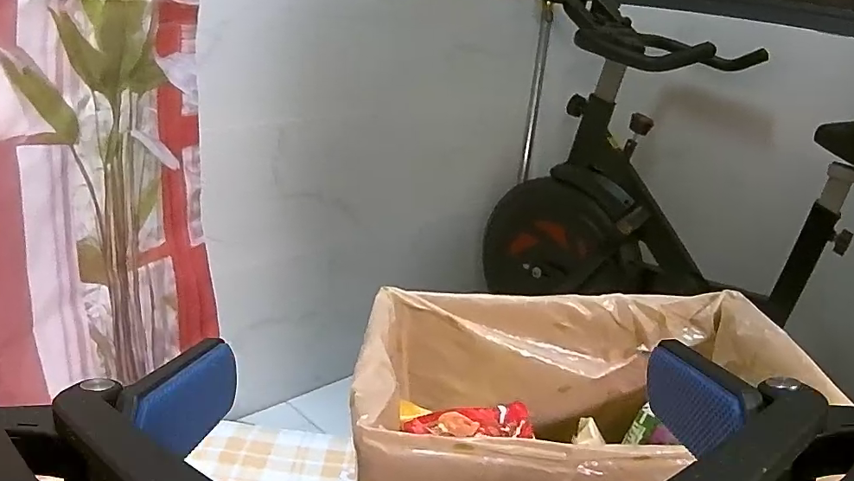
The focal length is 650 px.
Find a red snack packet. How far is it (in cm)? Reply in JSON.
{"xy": [499, 420], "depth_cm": 38.7}
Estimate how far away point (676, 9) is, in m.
1.557
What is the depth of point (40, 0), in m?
0.496
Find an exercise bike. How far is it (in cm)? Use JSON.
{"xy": [581, 228], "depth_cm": 149.2}
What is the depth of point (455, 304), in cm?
48.1
